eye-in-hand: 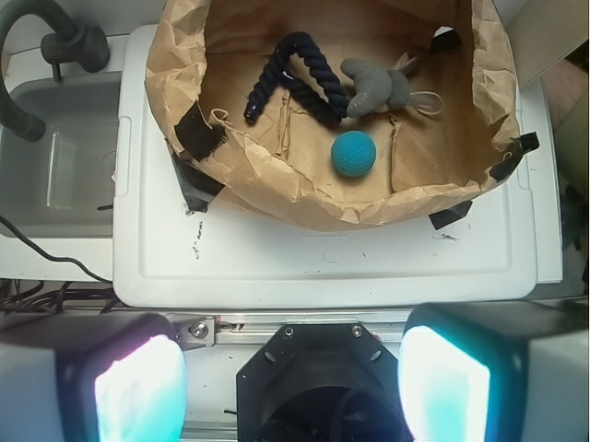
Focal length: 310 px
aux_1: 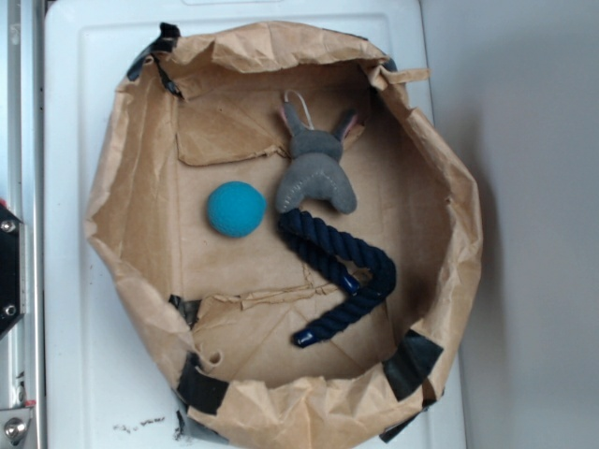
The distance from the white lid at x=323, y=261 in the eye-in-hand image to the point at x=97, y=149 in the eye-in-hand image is 261 millimeters.
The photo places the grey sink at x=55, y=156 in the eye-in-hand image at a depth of 313 millimeters.
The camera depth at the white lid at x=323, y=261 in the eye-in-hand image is 287 millimeters.
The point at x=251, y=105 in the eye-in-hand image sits 287 millimeters from the camera.
